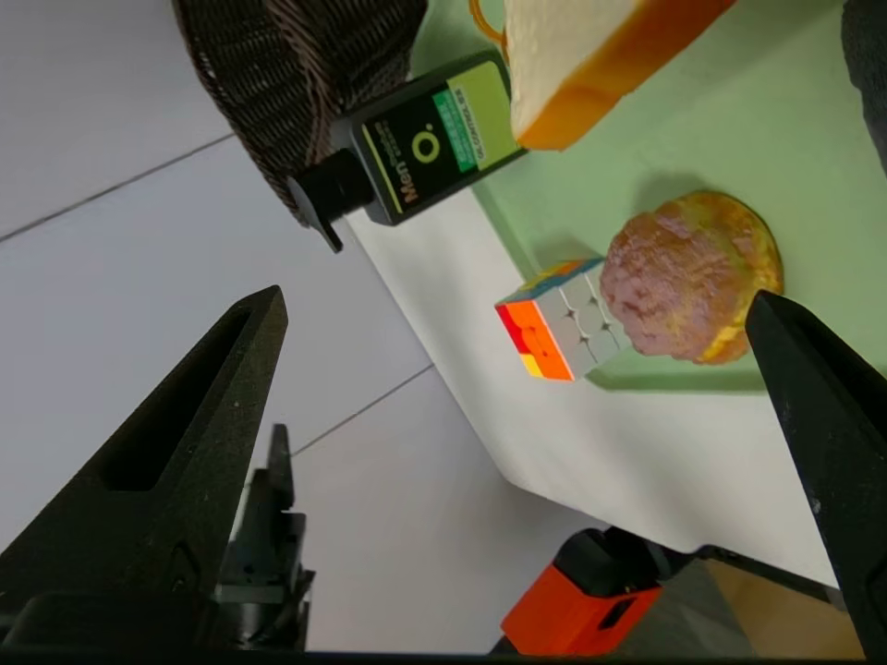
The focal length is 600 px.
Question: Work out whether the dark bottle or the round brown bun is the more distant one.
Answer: The dark bottle

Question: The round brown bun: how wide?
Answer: 7.0 cm

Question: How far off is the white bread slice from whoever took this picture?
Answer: 15.9 cm

